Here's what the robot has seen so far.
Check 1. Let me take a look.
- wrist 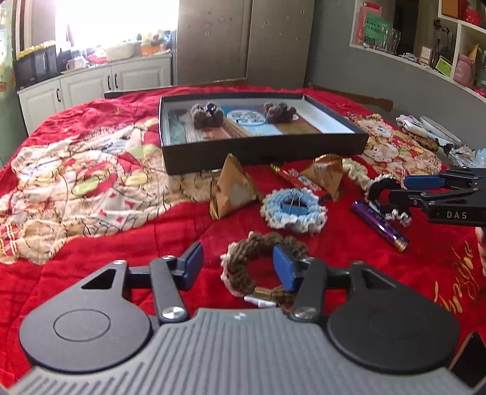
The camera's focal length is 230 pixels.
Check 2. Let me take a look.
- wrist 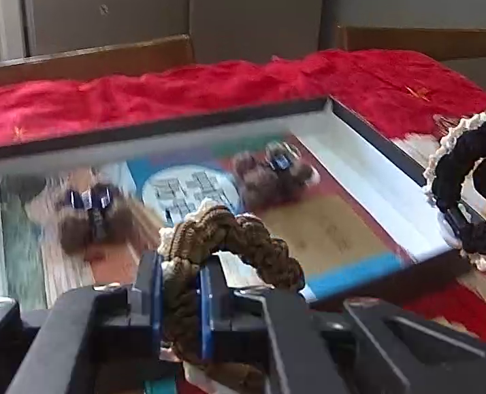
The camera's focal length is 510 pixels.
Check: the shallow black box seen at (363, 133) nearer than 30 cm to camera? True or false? false
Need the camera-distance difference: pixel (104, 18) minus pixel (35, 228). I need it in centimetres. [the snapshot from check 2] 94.9
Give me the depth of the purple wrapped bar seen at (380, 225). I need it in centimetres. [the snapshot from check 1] 20.8
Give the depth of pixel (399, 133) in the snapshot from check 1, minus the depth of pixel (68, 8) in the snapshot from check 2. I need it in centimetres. -75.6
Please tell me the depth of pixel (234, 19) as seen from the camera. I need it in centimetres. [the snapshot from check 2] 145.0
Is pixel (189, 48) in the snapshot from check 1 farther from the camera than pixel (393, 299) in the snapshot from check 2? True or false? true
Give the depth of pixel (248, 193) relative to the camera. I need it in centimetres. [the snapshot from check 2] 37.2
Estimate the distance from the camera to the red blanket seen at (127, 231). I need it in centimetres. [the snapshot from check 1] 18.9
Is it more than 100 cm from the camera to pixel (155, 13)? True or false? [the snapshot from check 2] true
